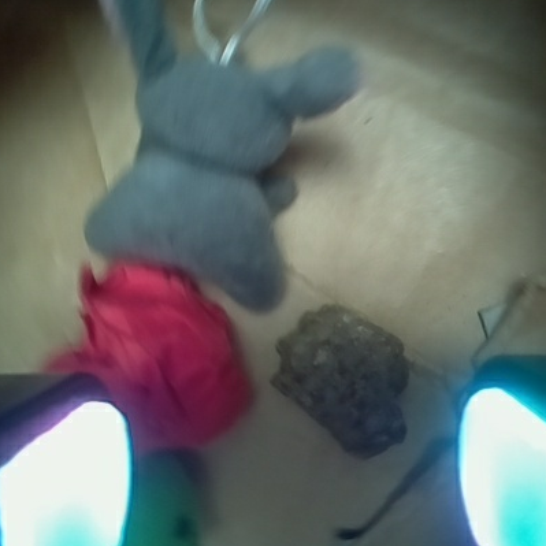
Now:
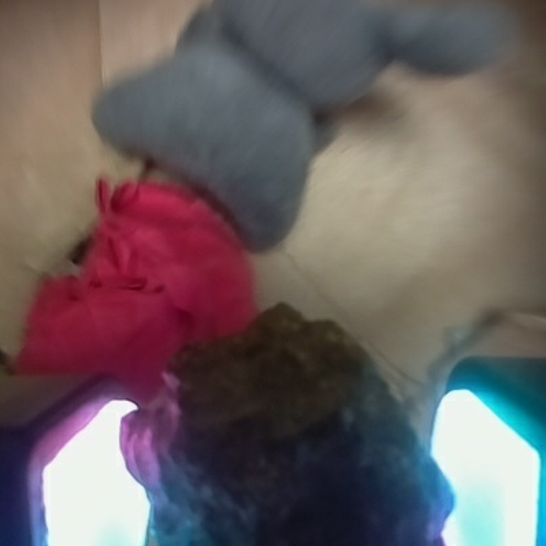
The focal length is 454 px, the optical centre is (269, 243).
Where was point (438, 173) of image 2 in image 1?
[418, 162]
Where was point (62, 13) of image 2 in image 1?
[59, 119]
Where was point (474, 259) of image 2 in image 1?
[480, 234]
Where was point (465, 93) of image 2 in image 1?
[421, 85]
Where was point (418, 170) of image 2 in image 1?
[398, 165]
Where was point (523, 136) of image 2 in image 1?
[489, 106]
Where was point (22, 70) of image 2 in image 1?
[37, 174]
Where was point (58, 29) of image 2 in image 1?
[58, 133]
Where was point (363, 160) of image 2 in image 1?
[344, 171]
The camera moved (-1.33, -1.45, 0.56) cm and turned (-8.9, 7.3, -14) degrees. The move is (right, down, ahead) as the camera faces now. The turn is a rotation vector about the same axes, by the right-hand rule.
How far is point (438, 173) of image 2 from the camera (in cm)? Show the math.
In image 1: (418, 162)
Lens distortion: small
With the camera's turn undone = (418, 162) rotated by (8.9, -7.3, 14) degrees = (384, 124)
Parallax in x = 384 − 438 = -54 px
Pixels from centre = 384 − 269 = 115 px
Depth = (focal length × move right − pixels from centre × move ahead) / parallax = (454 × (-1.33) − 115 × 0.56) / (-54) = (-603.82 − 64.4) / (-54) = -668.22 / (-54) = 12.4 cm
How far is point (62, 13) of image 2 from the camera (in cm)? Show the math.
In image 1: (59, 119)
Lens distortion: too large to triangulate
Depth ≈ 11.4 cm
